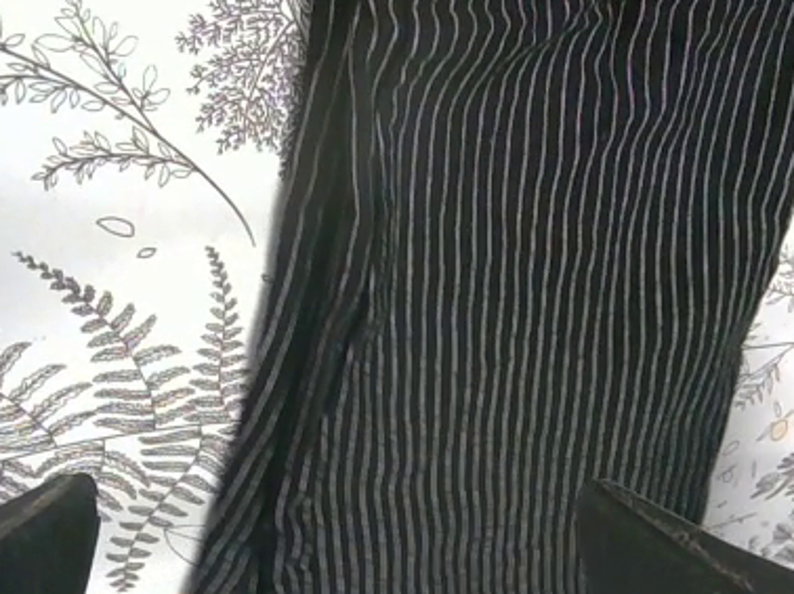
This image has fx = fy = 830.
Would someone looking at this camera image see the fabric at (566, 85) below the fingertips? No.
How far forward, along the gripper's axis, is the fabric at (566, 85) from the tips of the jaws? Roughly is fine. 4 in.
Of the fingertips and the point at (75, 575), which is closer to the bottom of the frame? The point at (75, 575).
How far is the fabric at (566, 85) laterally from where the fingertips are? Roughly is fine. Right 2 in.
